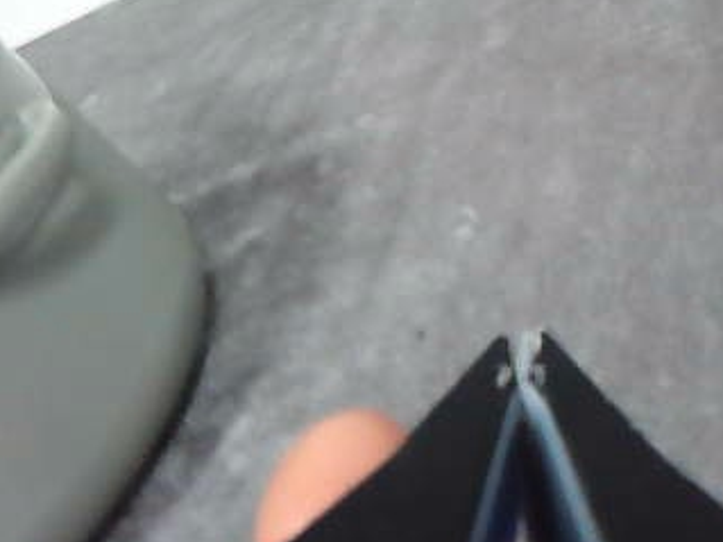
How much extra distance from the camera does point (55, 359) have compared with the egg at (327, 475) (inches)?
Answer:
4.9 inches.
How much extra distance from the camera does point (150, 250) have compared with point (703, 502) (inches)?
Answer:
11.6 inches.
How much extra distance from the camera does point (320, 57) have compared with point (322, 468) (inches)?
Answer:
14.1 inches.
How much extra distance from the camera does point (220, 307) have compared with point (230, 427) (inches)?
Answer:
2.5 inches.
